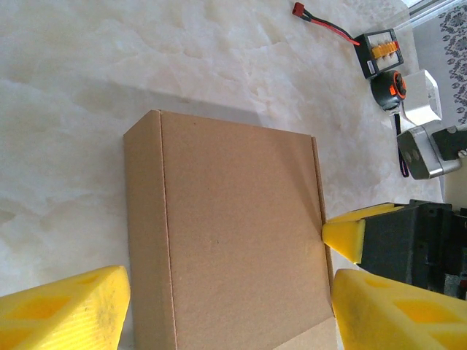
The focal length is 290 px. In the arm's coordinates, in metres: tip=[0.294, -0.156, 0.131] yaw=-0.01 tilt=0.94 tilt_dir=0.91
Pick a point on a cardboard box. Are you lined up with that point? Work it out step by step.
Cardboard box: at (230, 273)
Where the gripper would land, going straight down: (112, 265)
Gap right in the image ≈ 0.054 m
Gap up in the image ≈ -0.003 m
Image right, in the arm's axes = (cos(yaw), sin(yaw)) = (cos(-0.01), sin(-0.01)) = (1.000, -0.010)
Image up, in the arm's axes = (-sin(yaw), cos(yaw)) = (0.010, 1.000)
Move = gap right * image right + gap up * image up = 0.054 * (1.000, -0.010) + (-0.003) * (0.010, 1.000) = (0.054, -0.004) m
New position = tip + move = (0.294, -0.156) + (0.054, -0.004) = (0.348, -0.160) m
Length of the move = sqrt(0.054^2 + (-0.004)^2) = 0.054 m
Lined up (within 0.02 m)? 0.054 >= 0.02, so no
